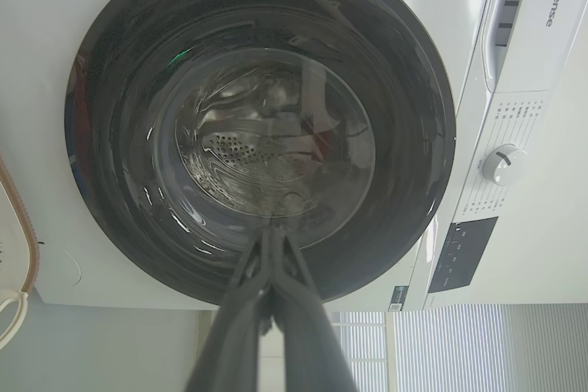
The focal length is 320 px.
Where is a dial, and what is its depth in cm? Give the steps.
Position in the image: (505, 164)
Opposite edges: (495, 183), (516, 147)
Size in pixels = sqrt((516 - 495)^2 + (183 - 147)^2) = 42 px
Physical size ≈ 5.6 cm
Distance from the camera = focal length * physical size / size in pixels = 320 * 5.6 / 42 = 42.7 cm
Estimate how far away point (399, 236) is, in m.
0.470
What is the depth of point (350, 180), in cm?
47.3
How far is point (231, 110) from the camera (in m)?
0.450
